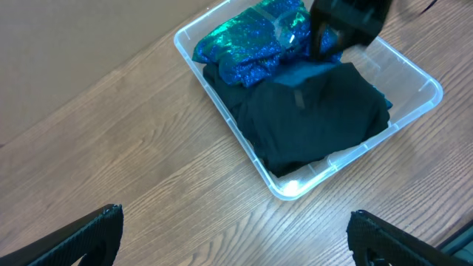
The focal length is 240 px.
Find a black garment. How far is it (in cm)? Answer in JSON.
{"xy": [303, 121], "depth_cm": 35.1}
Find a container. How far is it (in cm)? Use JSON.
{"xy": [412, 91], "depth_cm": 36.3}
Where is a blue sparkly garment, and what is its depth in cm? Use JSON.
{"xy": [260, 40], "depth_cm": 40.4}
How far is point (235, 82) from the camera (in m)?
0.401
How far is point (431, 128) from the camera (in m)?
0.437
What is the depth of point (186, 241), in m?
0.457
